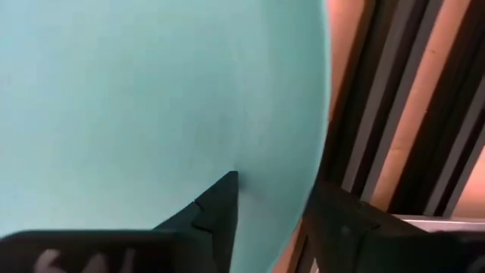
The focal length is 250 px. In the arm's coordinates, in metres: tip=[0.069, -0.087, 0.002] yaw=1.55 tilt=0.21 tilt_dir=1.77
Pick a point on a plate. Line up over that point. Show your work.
Plate: pixel (164, 93)
Going straight down, the gripper lands at: (267, 179)
Gap right in the picture ≈ -0.042 m
Gap up in the picture ≈ 0.037 m
Picture right, in the arm's axes = (cos(yaw), sin(yaw)) = (cos(1.55), sin(1.55)) = (0.021, 1.000)
Picture up, in the arm's axes = (-sin(yaw), cos(yaw)) = (-1.000, 0.021)
Move = gap right × picture right + gap up × picture up = -0.042 × (0.021, 1.000) + 0.037 × (-1.000, 0.021) = (-0.038, -0.041) m
Target = tip + move = (0.069, -0.087) + (-0.038, -0.041) = (0.031, -0.128) m
Length of the move = √((-0.038)² + (-0.041)²) = 0.056 m
Already lined up (within 0.02 m)? 0.056 ≥ 0.02, so no
